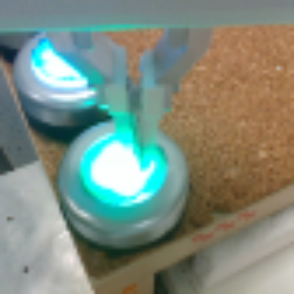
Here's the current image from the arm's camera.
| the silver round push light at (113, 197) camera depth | 17.4 cm |
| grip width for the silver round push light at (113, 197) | 6.2 cm |
